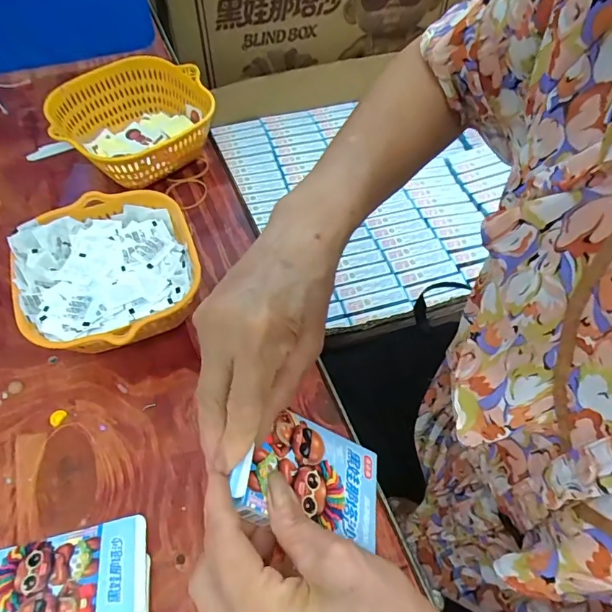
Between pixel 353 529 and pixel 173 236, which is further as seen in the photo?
pixel 173 236

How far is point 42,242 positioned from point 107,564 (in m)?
0.254

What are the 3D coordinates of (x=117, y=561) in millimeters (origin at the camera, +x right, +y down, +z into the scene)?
(-124, 168, 295)

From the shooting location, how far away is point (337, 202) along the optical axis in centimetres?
27.6

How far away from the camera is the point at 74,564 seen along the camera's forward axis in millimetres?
293

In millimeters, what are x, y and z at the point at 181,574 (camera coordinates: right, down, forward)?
(-83, 179, 299)

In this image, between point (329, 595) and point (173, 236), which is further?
point (173, 236)

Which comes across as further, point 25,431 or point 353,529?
point 25,431

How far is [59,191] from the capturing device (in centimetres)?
47.1

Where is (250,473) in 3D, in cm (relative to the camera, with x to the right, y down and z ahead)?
(-3.0, 9.0, 24.2)

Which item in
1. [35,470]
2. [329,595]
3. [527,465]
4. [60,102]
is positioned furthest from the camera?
[60,102]

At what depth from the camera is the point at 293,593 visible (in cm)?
17.9

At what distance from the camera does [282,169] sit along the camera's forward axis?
0.743 m

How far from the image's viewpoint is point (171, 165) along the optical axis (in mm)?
470

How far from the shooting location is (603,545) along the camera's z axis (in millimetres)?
195

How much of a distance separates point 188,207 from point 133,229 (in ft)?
0.276

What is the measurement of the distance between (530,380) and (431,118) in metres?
0.202

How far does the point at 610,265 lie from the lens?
0.593 feet

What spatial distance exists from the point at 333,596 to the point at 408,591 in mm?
33

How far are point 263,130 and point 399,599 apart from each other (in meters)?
0.749

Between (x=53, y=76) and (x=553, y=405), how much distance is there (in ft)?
2.191

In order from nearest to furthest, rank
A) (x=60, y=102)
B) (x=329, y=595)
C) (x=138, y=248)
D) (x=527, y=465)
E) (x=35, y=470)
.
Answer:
(x=329, y=595) < (x=527, y=465) < (x=35, y=470) < (x=138, y=248) < (x=60, y=102)

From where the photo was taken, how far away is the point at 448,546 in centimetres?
36.1
